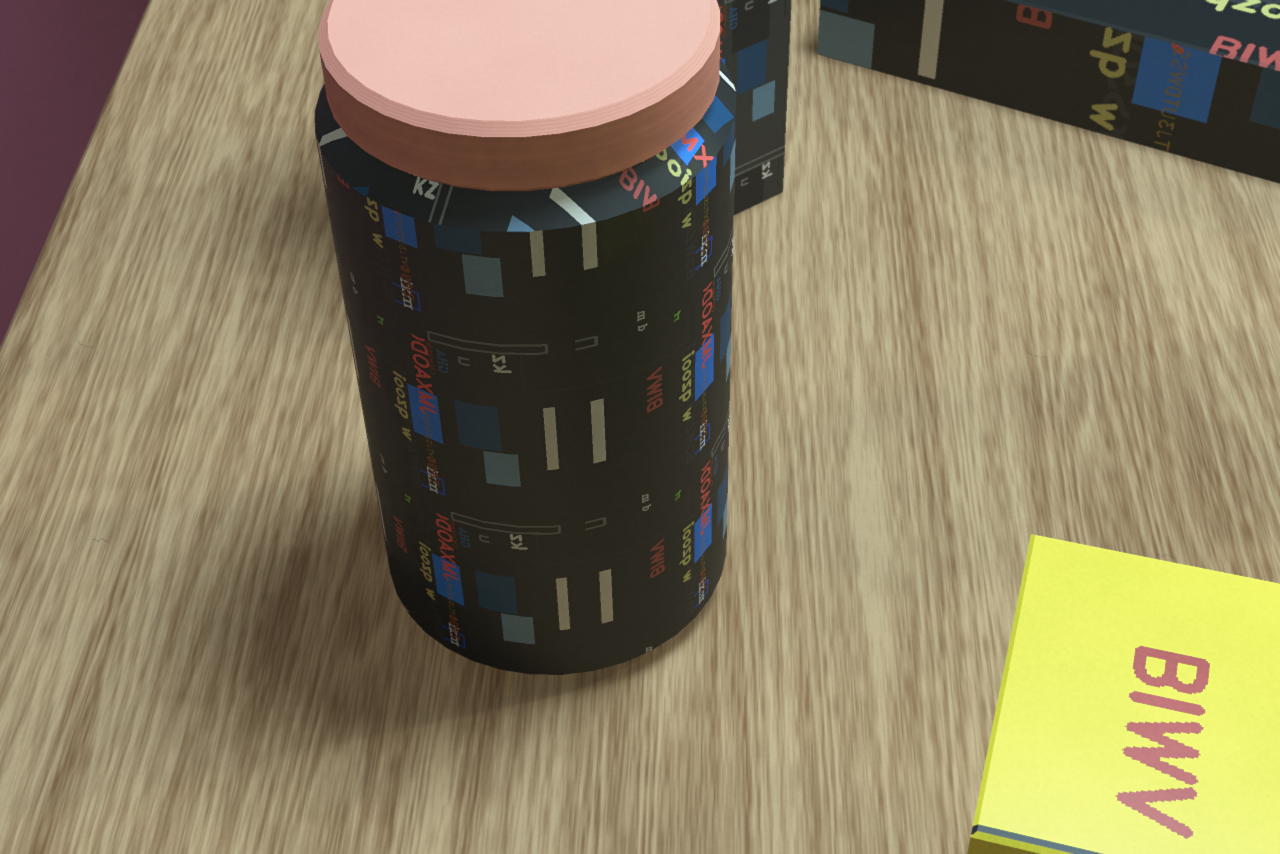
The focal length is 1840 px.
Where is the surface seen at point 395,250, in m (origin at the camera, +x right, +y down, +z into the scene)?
(-0.045, -0.033, 0.338)

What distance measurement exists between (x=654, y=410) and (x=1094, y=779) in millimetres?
124

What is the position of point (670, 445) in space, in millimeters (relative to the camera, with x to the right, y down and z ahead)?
(6, 4, 378)

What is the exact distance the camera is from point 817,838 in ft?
1.275

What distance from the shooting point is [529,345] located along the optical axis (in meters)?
0.345

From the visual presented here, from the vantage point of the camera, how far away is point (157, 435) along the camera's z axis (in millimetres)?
481

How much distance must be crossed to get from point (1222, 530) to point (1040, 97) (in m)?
0.178

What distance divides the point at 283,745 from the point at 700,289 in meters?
0.143

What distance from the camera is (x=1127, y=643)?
11.78 inches

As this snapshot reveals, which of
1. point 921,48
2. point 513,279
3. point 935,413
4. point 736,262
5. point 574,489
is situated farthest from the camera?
point 921,48

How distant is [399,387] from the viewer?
36.6 cm

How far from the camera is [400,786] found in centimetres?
40.0

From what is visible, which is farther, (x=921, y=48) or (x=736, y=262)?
(x=921, y=48)

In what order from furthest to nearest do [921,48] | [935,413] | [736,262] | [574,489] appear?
[921,48], [736,262], [935,413], [574,489]

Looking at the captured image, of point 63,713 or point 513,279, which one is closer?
point 513,279

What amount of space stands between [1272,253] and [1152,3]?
86 mm

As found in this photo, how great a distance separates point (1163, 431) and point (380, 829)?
0.737 ft

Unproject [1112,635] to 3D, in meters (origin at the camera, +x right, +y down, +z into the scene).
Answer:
(0.077, 0.034, 0.301)

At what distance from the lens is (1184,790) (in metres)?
0.279

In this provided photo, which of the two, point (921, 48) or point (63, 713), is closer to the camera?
point (63, 713)

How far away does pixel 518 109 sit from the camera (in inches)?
12.53

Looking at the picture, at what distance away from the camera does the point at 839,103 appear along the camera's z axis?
23.00 inches

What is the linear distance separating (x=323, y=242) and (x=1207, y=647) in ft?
1.036
